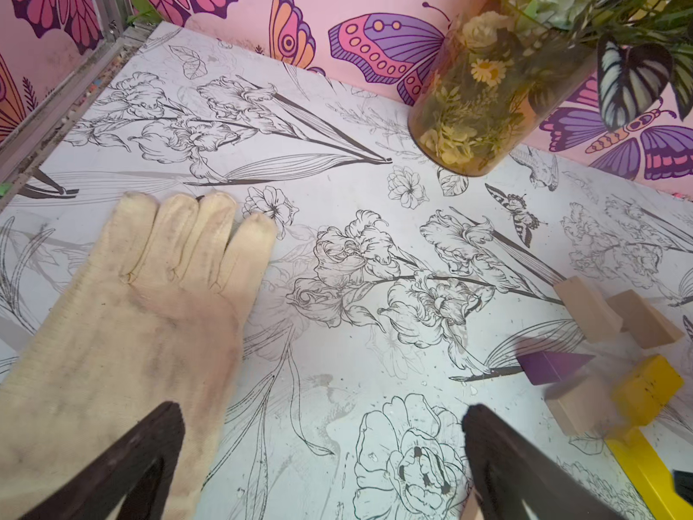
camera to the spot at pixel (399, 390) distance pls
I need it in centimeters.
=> 25 centimeters
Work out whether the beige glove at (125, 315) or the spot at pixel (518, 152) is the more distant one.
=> The spot at pixel (518, 152)
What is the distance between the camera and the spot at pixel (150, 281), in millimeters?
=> 216 millimeters
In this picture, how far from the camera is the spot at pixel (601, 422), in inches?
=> 12 inches
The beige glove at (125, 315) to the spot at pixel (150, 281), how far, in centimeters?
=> 3 centimeters
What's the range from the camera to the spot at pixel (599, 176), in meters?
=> 0.53 meters
